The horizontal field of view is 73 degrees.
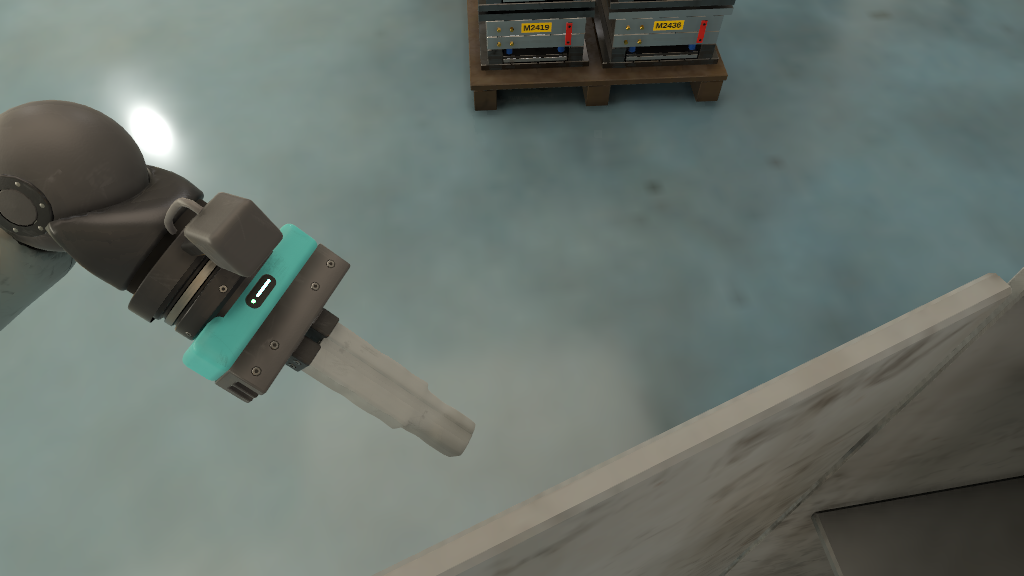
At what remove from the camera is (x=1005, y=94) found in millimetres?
2522

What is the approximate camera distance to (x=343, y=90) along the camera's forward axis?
2.54 metres

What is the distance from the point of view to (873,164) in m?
2.32

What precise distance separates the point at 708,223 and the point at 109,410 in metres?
1.79

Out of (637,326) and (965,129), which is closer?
(637,326)

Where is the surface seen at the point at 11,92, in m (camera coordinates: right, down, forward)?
(-1.837, -0.717, 2.534)

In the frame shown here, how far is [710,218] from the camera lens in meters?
2.18

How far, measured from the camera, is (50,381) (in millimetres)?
1852

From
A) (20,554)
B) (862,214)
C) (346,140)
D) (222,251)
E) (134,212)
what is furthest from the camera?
(346,140)

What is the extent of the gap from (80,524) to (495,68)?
1817mm

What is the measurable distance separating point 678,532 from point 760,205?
1.90 m

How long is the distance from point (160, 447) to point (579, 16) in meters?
1.78

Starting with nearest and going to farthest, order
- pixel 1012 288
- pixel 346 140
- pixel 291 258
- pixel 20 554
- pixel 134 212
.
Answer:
pixel 134 212 < pixel 291 258 < pixel 1012 288 < pixel 20 554 < pixel 346 140

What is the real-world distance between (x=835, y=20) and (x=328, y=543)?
2680mm

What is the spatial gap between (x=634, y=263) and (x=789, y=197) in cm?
59.2

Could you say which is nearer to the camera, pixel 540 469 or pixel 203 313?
pixel 203 313

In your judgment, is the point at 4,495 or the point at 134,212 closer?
the point at 134,212

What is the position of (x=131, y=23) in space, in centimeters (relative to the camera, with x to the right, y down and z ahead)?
(-153.0, -106.4, 277.7)

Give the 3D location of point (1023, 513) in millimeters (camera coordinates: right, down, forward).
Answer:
(547, 241, 738)

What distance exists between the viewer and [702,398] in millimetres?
1821

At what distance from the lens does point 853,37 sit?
2.72 metres

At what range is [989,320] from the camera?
16.66 inches

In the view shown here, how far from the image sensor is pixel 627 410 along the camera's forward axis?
1802 mm
